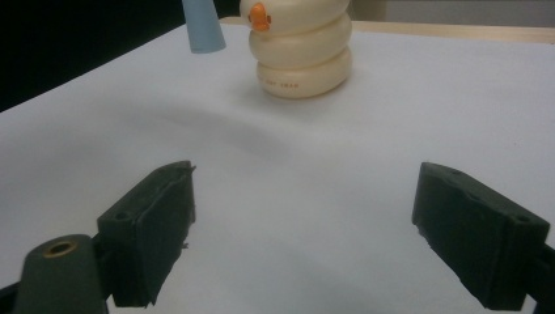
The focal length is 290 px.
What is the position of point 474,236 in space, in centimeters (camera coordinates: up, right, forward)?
(-2.1, 5.1, 7.3)

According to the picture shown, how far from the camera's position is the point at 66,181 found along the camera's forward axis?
0.26m

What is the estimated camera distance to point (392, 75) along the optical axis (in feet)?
0.97

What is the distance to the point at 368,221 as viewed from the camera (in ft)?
0.58

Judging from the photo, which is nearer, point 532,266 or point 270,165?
point 532,266

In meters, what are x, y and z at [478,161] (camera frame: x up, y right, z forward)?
(-0.003, 0.140, 0.196)

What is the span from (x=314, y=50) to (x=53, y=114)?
1.145 ft

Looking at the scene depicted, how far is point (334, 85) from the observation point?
0.930 ft

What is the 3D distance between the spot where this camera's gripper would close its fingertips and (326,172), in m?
0.10

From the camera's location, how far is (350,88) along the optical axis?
291mm

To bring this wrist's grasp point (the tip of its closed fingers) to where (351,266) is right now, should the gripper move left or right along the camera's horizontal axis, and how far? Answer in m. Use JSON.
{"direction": "right", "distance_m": 0.033}

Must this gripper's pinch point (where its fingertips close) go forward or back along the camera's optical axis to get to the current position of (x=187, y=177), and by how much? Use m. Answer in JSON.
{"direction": "back", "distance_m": 0.024}

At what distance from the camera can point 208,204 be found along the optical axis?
0.691 ft

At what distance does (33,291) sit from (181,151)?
0.730 feet

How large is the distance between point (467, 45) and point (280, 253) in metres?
0.31

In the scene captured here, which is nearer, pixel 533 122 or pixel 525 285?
pixel 525 285

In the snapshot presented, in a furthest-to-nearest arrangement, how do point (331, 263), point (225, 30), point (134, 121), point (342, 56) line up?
point (225, 30)
point (134, 121)
point (342, 56)
point (331, 263)

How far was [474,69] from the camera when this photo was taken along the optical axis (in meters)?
0.28

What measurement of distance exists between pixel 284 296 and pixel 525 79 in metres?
0.28

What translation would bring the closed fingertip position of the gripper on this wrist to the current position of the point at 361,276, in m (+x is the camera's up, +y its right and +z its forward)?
(-0.059, 0.037, 0.041)

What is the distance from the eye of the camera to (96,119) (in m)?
0.34

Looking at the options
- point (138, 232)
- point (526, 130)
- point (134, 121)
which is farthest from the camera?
point (134, 121)

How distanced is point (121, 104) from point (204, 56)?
139 millimetres

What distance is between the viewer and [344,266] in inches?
6.28

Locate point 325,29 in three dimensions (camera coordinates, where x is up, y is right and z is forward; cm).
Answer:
(11.2, 4.2, 24.9)

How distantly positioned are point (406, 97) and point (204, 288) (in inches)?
9.10

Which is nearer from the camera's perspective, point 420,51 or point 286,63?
point 286,63
